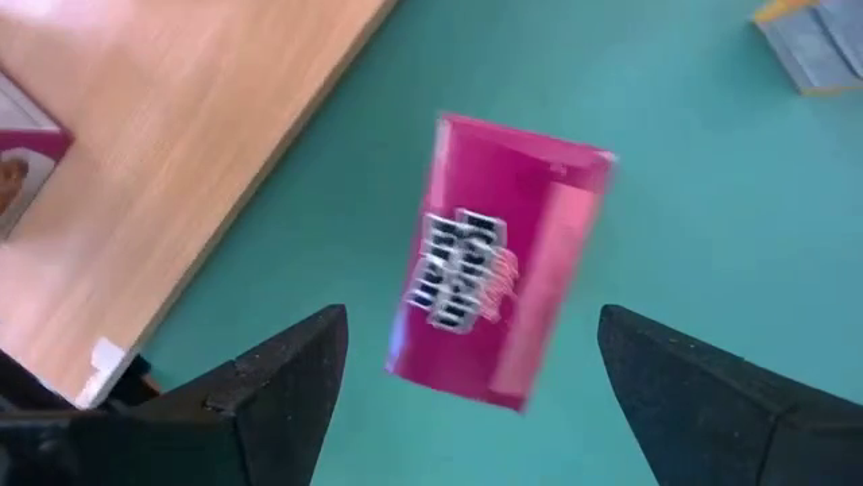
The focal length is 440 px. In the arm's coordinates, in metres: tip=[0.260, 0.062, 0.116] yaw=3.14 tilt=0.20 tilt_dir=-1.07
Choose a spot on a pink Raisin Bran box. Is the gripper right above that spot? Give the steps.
Pink Raisin Bran box: at (517, 181)
Going straight down, the gripper lands at: (475, 323)
Error right in the picture ≈ 0.009 m
Error up in the picture ≈ 0.035 m
Picture right, in the arm's axes = (cos(yaw), sin(yaw)) = (cos(3.14), sin(3.14)) = (-1.000, 0.002)
Picture up, in the arm's axes = (-sin(yaw), cos(yaw)) = (-0.002, -1.000)
Move = error right * picture right + error up * picture up = 0.009 * (-1.000, 0.002) + 0.035 * (-0.002, -1.000) = (-0.009, -0.035) m
Target = tip + move = (0.260, 0.062) + (-0.009, -0.035) = (0.251, 0.027) m
Distance to move = sqrt((-0.009)^2 + (-0.035)^2) = 0.036 m
Lined up (within 0.02 m)? 0.036 >= 0.02, so no
